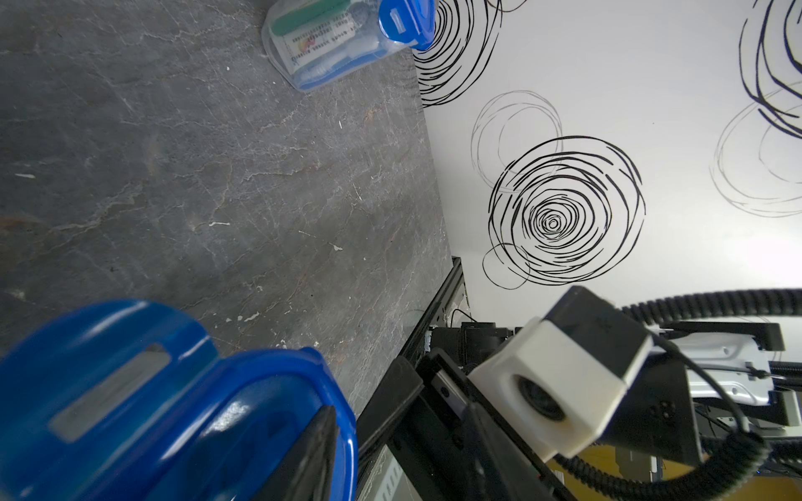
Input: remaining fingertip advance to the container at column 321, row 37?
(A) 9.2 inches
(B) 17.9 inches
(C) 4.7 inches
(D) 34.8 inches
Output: (A)
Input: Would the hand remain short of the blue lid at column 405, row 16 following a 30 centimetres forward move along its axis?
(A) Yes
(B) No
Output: (B)
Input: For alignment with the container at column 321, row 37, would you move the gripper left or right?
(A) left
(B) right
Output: (A)
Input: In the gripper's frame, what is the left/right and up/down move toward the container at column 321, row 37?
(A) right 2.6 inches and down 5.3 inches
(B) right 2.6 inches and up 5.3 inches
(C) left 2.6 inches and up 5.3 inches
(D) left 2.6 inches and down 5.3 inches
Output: (C)
